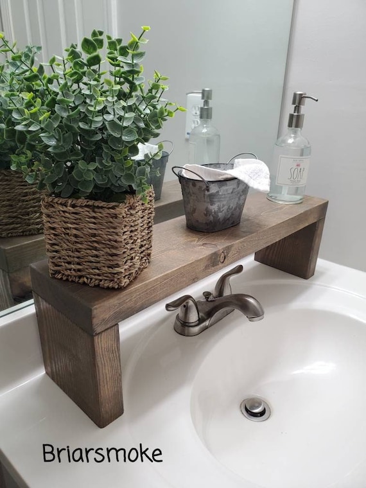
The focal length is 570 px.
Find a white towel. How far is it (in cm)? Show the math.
Location: (238, 171)
Opposite edges: (182, 171), (269, 175)
Size in the image = √((269 − 182)² + (175 − 171)²) = 87 px
Physical size ≈ 14.2 cm
Depth = focal length × physical size / size in the image = 570 × 14.2 / 87 = 93.0 cm
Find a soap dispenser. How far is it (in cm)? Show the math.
Location: (291, 157)
Opposite edges: (285, 202), (302, 92)
Size in the image = √((302 − 285)² + (202 − 92)²) = 111 px
Physical size ≈ 22.0 cm
Depth = focal length × physical size / size in the image = 570 × 22.0 / 111 = 113.0 cm
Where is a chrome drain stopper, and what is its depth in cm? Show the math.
Location: (255, 409)
Opposite edges: (240, 404), (270, 414)
Size in the image = √((270 − 240)² + (414 − 404)²) = 32 px
Physical size ≈ 5.5 cm
Depth = focal length × physical size / size in the image = 570 × 5.5 / 32 = 98.0 cm
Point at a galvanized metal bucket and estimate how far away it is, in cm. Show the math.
Location: (212, 199)
Opposite edges: (184, 206), (248, 190)
Size in the image = √((248 − 184)² + (206 − 190)²) = 66 px
Physical size ≈ 10.9 cm
Depth = focal length × physical size / size in the image = 570 × 10.9 / 66 = 94.1 cm
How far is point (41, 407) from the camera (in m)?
0.881
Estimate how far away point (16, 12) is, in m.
0.887
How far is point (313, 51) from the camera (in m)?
1.366
